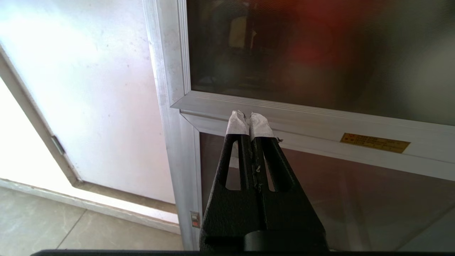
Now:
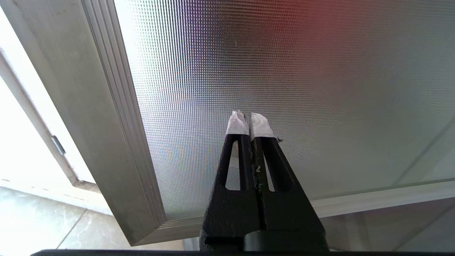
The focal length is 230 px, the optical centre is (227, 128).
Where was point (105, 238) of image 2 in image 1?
[105, 238]
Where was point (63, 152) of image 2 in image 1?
[63, 152]
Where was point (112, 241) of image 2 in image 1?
[112, 241]
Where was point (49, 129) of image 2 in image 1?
[48, 130]
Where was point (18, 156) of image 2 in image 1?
[18, 156]
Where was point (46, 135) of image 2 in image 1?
[45, 135]
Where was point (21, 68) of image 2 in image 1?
[21, 68]
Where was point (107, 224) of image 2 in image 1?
[107, 225]
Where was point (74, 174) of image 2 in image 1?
[74, 174]
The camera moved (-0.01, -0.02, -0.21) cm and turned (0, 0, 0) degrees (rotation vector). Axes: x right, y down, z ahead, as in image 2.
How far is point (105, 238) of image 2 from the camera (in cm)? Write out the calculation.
In image 1: (105, 238)
Lens distortion: small
Without the rotation = (105, 238) rotated by (0, 0, 0) degrees = (105, 238)
Parallax in x = 105 - 105 = 0 px, too small to triangulate
Estimated depth: about 107.8 cm
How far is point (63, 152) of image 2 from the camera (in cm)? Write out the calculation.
In image 1: (63, 152)
Lens distortion: small
Without the rotation = (63, 152) rotated by (0, 0, 0) degrees = (63, 152)
Parallax in x = 63 - 63 = 0 px, too small to triangulate
Estimated depth: about 95.8 cm
